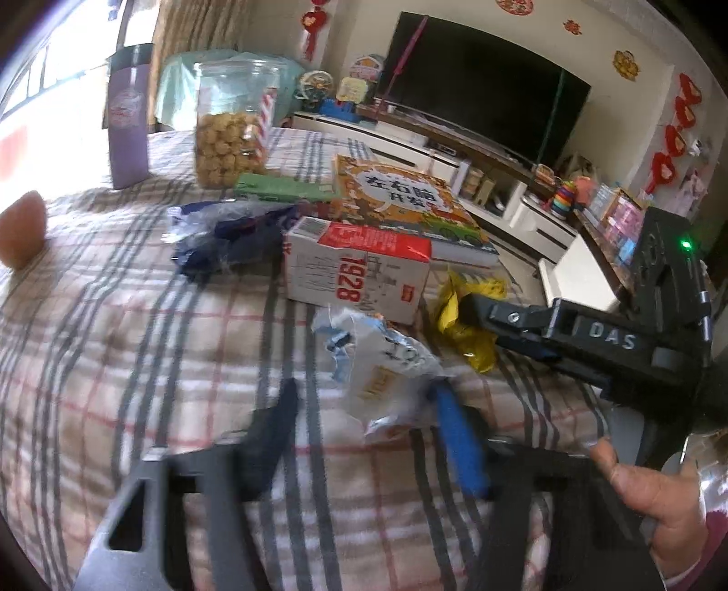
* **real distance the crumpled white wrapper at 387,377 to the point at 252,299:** 110 mm
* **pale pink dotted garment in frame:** N
